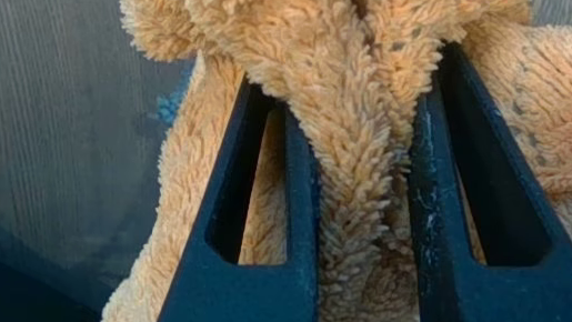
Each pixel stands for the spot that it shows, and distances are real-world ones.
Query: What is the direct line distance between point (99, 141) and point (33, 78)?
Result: 6.3 cm
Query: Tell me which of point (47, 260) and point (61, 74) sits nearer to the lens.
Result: point (61, 74)
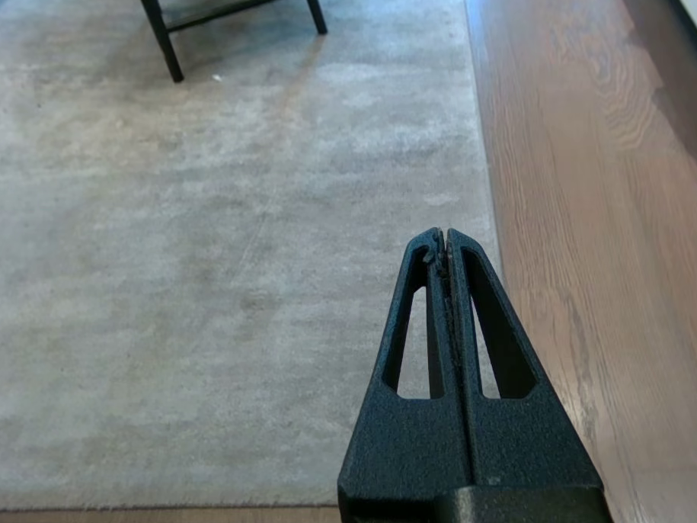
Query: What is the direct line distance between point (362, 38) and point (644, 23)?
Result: 73.8 cm
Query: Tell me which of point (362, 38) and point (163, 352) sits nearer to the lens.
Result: point (163, 352)
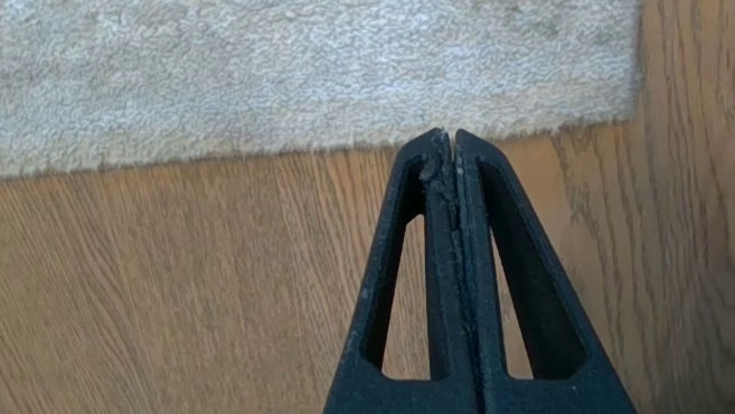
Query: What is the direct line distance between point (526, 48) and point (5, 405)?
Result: 50.4 cm
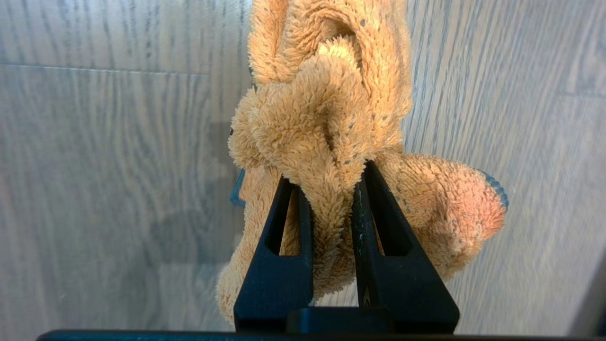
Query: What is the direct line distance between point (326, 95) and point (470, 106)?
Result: 16.8 cm
